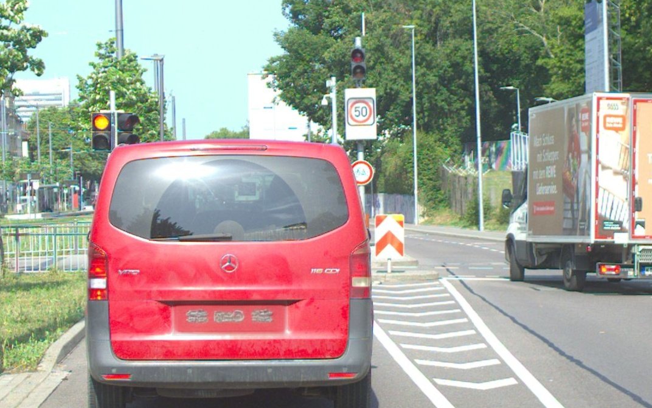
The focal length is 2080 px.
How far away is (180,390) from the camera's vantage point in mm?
12664

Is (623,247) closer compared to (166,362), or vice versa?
(166,362)

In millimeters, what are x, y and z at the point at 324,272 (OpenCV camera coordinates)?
(-8, 415, 12704)

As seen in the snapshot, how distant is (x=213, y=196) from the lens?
12674mm

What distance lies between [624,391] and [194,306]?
459 centimetres

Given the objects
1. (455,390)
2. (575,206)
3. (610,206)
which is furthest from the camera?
(575,206)

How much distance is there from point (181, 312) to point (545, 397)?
3876 mm

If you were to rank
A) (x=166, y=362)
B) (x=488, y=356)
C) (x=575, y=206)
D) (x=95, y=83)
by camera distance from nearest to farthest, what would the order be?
(x=166, y=362) → (x=488, y=356) → (x=575, y=206) → (x=95, y=83)

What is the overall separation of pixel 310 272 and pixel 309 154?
0.73 meters

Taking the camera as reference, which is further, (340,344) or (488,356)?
(488,356)

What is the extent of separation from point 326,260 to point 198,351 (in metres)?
0.95

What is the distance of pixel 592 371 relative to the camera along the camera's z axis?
1773cm

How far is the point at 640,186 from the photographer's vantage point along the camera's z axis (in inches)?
1229

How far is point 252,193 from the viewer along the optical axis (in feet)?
41.9

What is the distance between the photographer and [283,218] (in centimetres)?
1272

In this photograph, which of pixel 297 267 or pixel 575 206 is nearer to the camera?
pixel 297 267

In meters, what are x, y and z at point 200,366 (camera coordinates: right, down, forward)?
(-0.77, 0.99, 12.71)

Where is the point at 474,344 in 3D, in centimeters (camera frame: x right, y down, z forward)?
(148, 139, 2080)

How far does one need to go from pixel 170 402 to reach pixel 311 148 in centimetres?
197

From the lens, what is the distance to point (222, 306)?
12668 mm

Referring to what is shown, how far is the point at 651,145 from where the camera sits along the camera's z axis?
3091 cm

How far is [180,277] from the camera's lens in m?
12.7

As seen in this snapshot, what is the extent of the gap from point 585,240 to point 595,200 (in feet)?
2.65
